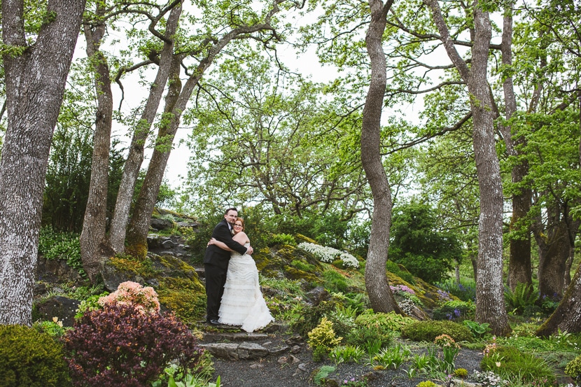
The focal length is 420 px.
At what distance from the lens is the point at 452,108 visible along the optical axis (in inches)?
573

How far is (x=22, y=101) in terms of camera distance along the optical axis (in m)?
5.57

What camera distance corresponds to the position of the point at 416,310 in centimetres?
1077

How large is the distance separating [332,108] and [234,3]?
13.4ft

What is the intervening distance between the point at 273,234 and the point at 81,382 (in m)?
11.2

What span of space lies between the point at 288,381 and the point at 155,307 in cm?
202

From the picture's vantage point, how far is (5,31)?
5875 millimetres

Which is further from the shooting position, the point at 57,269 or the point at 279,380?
the point at 57,269

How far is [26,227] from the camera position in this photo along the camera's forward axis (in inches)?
209

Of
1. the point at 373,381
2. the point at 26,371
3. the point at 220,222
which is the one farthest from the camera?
the point at 220,222

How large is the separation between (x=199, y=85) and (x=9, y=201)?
29.0 feet

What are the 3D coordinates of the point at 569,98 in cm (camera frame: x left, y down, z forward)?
(-846, -289, 1269)

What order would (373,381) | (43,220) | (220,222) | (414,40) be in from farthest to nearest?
(414,40) > (43,220) > (220,222) > (373,381)

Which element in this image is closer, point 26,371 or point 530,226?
point 26,371

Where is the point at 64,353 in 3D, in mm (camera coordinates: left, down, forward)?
(2165, 1532, 4000)

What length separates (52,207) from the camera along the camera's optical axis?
1008 centimetres

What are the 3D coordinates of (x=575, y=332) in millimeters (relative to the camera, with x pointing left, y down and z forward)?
(-4829, 2352, 7102)

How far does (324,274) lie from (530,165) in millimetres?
7392

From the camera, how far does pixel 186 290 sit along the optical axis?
904 centimetres

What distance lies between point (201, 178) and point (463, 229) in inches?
602

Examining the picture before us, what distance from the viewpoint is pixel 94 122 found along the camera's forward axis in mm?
10047

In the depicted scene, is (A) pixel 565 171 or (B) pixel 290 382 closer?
(B) pixel 290 382

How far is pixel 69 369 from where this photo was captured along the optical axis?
392cm
